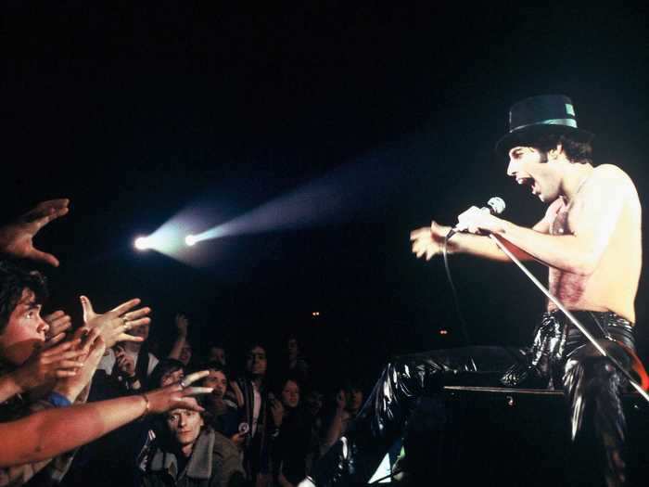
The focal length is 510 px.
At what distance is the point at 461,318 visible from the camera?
2.94 meters

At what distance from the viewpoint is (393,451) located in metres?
2.87

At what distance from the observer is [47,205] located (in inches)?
118

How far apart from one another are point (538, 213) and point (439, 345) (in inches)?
164

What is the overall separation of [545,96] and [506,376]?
5.31 feet

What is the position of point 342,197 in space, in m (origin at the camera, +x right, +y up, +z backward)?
(0.26, 0.67, -7.36)

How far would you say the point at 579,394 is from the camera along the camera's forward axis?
192cm

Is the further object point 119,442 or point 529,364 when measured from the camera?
point 119,442

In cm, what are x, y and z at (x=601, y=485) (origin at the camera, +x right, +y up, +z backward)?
(104, -91, -192)

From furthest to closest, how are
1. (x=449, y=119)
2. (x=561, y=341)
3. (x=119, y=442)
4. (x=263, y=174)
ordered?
(x=263, y=174) > (x=449, y=119) > (x=119, y=442) > (x=561, y=341)

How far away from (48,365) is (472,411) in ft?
6.14

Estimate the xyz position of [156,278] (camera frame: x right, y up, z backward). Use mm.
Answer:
(-2272, -476, -6879)

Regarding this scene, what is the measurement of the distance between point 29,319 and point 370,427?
182cm

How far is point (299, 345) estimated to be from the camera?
6.20 m

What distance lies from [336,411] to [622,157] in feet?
11.4

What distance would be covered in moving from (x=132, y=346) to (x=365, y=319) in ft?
16.7

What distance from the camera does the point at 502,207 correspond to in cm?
274

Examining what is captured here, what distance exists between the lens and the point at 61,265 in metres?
5.32

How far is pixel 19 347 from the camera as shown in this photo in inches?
101

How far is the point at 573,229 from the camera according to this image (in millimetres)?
2480

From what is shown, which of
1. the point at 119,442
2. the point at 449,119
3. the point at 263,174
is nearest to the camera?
the point at 119,442

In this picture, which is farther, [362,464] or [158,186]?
[158,186]

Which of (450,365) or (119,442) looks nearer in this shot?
(450,365)
